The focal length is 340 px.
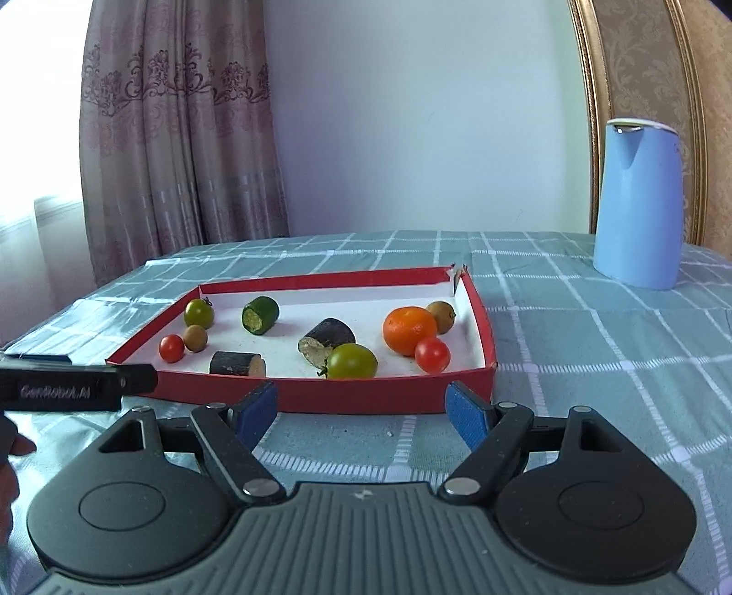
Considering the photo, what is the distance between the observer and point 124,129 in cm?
79.5

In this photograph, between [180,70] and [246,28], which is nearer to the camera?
[180,70]

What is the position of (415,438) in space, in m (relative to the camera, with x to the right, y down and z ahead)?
(0.031, 0.080, 0.194)

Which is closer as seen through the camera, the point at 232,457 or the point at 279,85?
the point at 232,457

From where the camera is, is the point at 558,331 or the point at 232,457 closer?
the point at 232,457

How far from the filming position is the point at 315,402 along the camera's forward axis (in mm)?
215

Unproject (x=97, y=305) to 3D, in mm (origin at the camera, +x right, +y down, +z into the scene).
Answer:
(-485, 0, 483)

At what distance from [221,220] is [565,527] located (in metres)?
1.287

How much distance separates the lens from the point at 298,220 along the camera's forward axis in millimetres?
1465

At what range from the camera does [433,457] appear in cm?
17.8

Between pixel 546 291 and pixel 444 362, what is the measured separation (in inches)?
8.34

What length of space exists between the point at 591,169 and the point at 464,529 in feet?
3.459

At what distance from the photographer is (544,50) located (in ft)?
2.419

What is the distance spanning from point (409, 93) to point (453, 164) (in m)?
0.300

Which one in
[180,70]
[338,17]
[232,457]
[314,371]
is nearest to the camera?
[232,457]

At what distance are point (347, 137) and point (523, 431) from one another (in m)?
1.314

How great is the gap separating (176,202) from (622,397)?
118.8cm

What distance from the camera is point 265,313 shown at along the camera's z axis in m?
0.328

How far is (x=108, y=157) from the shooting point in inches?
31.02

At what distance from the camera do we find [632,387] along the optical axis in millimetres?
195

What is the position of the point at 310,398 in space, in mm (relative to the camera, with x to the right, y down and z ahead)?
(-34, 60, 212)

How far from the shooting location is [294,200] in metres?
1.431

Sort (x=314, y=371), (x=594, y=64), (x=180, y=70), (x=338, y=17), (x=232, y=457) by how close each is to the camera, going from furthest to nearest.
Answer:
(x=338, y=17) → (x=180, y=70) → (x=594, y=64) → (x=314, y=371) → (x=232, y=457)
